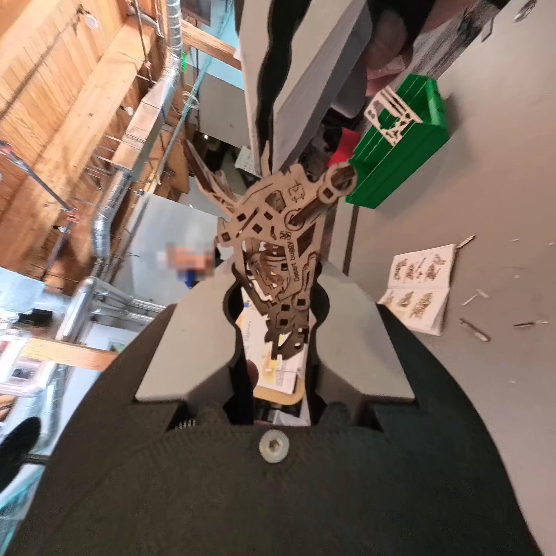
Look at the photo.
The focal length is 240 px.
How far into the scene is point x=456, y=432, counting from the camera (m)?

0.055 m.

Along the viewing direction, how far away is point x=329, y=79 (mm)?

94 mm.

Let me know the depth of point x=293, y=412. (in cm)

202.8 cm.

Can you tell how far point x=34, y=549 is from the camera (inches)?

1.6 in.

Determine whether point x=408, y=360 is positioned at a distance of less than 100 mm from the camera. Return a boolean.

True

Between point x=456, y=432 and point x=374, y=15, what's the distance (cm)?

13.6 cm.

